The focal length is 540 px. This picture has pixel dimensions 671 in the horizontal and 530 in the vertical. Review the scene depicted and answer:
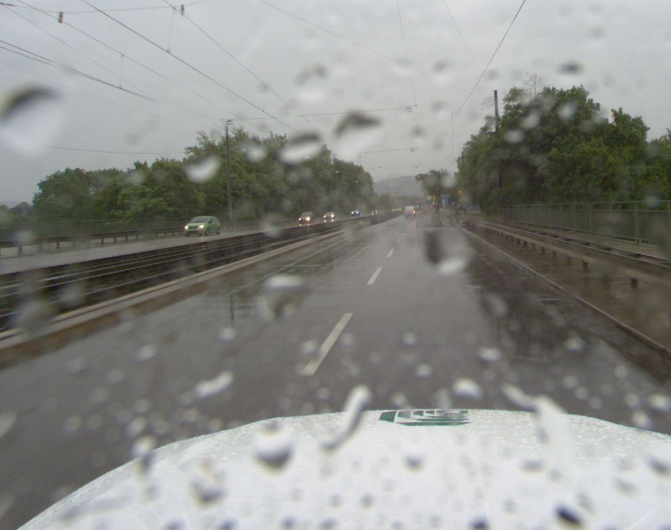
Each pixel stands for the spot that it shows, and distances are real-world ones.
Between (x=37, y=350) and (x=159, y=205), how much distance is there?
54.6 meters

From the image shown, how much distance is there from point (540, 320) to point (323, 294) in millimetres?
4002

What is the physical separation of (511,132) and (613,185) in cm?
905

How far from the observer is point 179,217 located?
61817mm

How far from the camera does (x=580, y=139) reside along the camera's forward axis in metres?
36.4

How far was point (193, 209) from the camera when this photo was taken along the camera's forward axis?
205 ft

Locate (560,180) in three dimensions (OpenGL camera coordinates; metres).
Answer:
(15.65, 5.71, -35.51)

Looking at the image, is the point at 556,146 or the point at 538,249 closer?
the point at 538,249

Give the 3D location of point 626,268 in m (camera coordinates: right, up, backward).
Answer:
(4.31, -0.08, -7.53)

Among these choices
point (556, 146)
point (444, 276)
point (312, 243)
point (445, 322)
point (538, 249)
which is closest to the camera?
point (445, 322)

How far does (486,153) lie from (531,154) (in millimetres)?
4090

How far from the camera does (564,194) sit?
110 feet

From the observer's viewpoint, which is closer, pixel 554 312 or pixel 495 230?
pixel 554 312

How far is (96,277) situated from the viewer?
13051 mm

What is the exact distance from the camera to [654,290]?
312 inches

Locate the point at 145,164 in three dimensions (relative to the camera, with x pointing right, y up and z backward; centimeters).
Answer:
(-2288, 1249, -7035)

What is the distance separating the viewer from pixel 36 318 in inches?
333

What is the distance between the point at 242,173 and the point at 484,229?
52.5 m

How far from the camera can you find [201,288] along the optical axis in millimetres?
11842

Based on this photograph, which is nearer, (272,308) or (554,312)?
(554,312)

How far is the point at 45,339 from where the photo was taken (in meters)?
7.26

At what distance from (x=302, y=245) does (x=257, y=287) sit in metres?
10.1

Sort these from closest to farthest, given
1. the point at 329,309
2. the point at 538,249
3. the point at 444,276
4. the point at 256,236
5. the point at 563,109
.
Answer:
the point at 329,309, the point at 444,276, the point at 538,249, the point at 256,236, the point at 563,109
